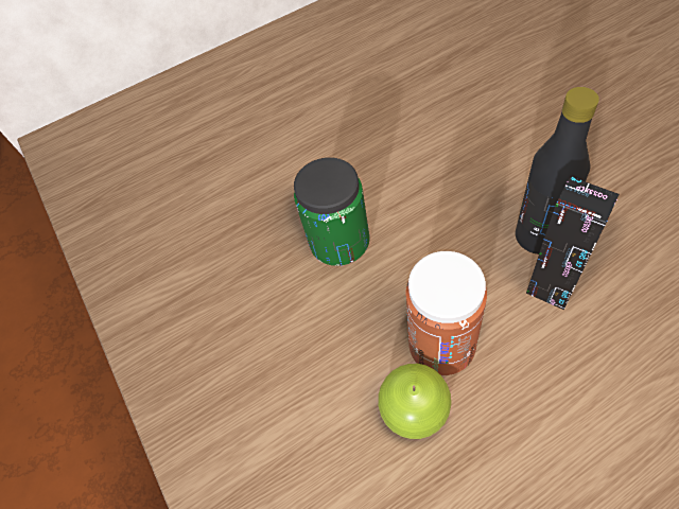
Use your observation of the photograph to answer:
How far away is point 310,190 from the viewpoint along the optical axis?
62.3 centimetres

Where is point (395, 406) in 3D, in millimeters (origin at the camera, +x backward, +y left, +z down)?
(-546, -56, 151)

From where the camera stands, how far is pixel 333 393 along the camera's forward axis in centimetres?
62.7

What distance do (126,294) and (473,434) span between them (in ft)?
1.527

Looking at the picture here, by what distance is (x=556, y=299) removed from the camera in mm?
633

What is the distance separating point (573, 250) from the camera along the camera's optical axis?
21.52 inches

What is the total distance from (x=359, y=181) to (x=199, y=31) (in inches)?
19.41

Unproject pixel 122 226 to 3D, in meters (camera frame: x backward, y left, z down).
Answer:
(-0.795, 0.302, -0.039)

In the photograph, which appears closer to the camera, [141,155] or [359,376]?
[359,376]

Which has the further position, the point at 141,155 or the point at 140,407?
the point at 141,155

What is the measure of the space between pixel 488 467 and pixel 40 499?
1.102 meters

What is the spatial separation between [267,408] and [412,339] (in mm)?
183

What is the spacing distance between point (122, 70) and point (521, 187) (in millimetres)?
663

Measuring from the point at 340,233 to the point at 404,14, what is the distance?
0.526m

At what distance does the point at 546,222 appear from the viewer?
62.7 centimetres

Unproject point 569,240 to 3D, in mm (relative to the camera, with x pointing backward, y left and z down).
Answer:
(-538, -228, -14)

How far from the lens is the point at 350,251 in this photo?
687 mm

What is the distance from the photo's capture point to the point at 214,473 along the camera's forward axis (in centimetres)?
59.9

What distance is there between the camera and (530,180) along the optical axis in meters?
0.603

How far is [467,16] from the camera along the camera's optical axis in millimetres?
948
